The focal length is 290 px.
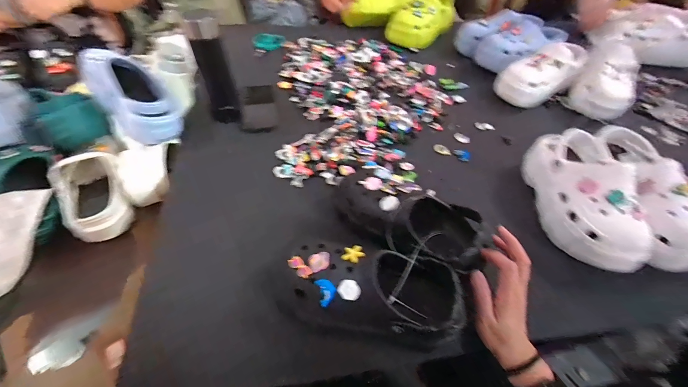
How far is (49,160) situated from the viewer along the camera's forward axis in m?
0.556

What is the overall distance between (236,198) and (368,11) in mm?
718

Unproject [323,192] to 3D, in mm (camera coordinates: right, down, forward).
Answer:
(-37, -2, 544)

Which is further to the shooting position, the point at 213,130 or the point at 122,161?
the point at 213,130

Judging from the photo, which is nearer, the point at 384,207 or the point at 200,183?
the point at 384,207

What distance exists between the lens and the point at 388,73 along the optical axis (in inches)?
30.62

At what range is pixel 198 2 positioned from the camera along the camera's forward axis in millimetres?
1888

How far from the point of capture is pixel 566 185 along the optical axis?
18.55 inches

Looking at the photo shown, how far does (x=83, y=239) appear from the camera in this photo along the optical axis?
53.8cm

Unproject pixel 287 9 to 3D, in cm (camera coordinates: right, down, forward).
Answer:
(-43.9, -143.5, 227.6)

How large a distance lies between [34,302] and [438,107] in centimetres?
85.6

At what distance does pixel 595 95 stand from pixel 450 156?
0.399 m

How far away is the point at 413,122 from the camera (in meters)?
0.658

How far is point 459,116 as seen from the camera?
0.746m

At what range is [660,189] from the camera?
0.445 metres

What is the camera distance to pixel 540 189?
517mm

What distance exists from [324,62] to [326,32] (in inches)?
10.21

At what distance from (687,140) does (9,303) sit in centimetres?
142.4

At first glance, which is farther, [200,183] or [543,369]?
[200,183]

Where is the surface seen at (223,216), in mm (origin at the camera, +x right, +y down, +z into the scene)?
(-243, 47, 589)

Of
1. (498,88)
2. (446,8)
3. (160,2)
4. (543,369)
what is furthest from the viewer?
(160,2)

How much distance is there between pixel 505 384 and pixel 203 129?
0.706 metres

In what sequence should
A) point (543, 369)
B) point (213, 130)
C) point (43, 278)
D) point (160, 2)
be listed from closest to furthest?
point (543, 369) < point (43, 278) < point (213, 130) < point (160, 2)
